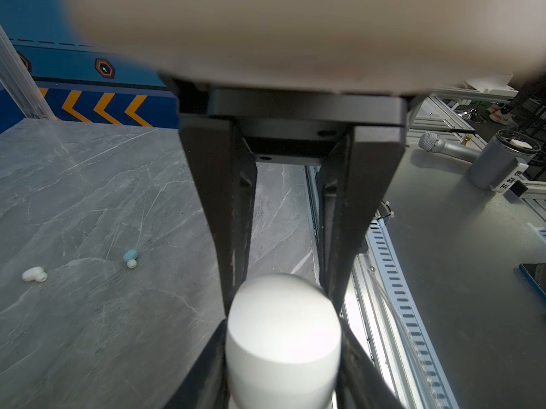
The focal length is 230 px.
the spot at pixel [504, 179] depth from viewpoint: 485mm
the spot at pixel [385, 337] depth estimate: 313mm
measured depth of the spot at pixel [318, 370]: 68mm
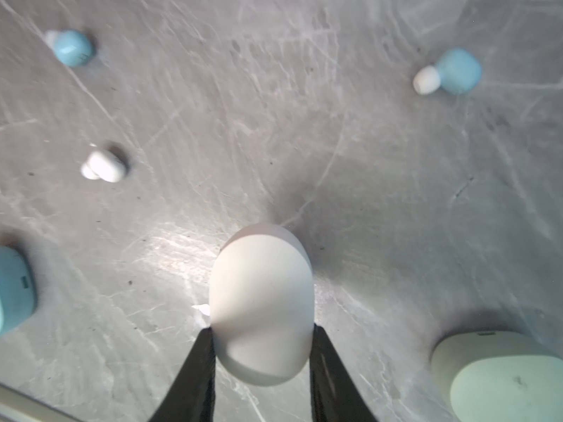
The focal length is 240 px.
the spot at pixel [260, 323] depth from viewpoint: 87mm
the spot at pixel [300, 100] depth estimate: 137mm
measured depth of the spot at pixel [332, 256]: 148mm
